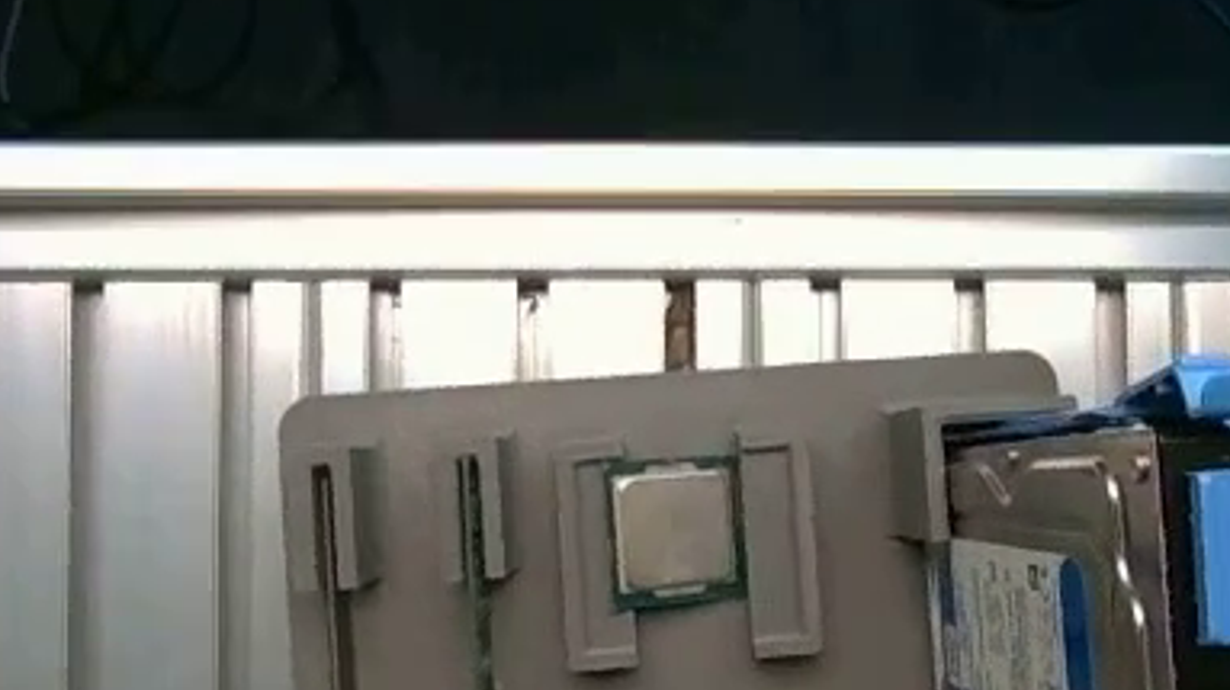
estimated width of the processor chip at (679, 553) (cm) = 3.3
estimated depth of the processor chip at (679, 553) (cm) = 32.6
